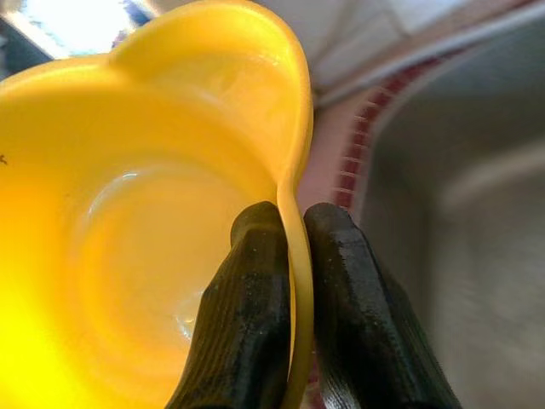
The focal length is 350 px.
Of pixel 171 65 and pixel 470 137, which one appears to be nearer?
pixel 171 65

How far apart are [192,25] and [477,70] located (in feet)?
0.93

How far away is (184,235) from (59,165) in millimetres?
57

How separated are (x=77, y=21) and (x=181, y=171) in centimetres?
26.5

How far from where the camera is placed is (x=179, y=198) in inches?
5.19

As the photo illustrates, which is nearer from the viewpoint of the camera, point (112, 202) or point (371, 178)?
point (112, 202)

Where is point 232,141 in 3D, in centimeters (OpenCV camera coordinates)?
(-1.3, -2.1, 12.1)

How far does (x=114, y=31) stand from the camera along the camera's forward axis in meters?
0.30

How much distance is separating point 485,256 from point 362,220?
143mm

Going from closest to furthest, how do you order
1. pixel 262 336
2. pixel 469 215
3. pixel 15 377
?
1. pixel 262 336
2. pixel 15 377
3. pixel 469 215

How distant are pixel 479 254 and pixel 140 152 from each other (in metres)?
0.32

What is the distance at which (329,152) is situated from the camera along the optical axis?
335 millimetres

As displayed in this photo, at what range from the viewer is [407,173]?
1.097 feet

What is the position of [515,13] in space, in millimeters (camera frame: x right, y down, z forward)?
(196, -148, 269)

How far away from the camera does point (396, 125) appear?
328mm

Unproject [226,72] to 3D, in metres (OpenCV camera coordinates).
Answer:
(-0.015, -0.043, 0.115)

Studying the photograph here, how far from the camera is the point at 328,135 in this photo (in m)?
0.36

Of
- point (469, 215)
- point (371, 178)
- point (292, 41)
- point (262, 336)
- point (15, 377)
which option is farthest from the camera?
point (469, 215)

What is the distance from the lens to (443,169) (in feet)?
1.15

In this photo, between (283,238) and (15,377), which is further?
(15,377)

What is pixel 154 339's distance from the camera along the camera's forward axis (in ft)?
0.42

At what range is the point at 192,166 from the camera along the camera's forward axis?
130mm

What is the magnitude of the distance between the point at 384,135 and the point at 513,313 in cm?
18.8
